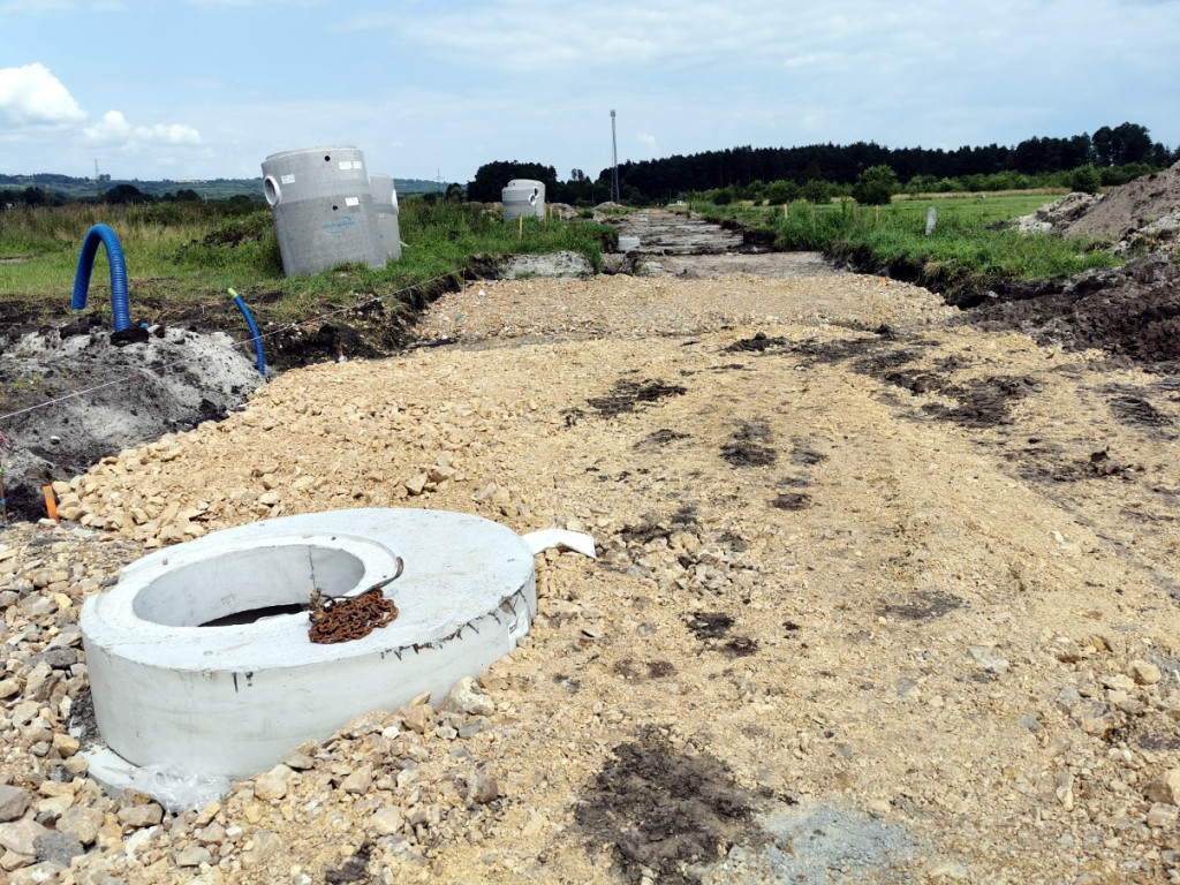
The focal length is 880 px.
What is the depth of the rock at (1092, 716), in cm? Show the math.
Opposite edges: (1071, 718), (1113, 718)
Actual size ≈ 15.9 cm
Size in pixels = 1113 − 1071 = 42 px
Depth = focal length × actual size / size in pixels = 880 × 15.9 / 42 = 333.1 cm
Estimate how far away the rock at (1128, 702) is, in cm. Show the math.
Opposite edges: (1106, 690), (1144, 713)
Actual size ≈ 16.9 cm
Size in pixels = √((1144 − 1106)² + (713 − 690)²) = 44 px
Depth = focal length × actual size / size in pixels = 880 × 16.9 / 44 = 338.0 cm
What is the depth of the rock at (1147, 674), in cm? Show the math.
Opposite edges: (1128, 672), (1161, 672)
Actual size ≈ 13.0 cm
Size in pixels = 1161 − 1128 = 33 px
Depth = focal length × actual size / size in pixels = 880 × 13.0 / 33 = 346.7 cm
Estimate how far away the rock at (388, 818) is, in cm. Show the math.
Opposite edges: (368, 820), (404, 820)
Actual size ≈ 11.9 cm
Size in pixels = 404 − 368 = 36 px
Depth = focal length × actual size / size in pixels = 880 × 11.9 / 36 = 290.9 cm
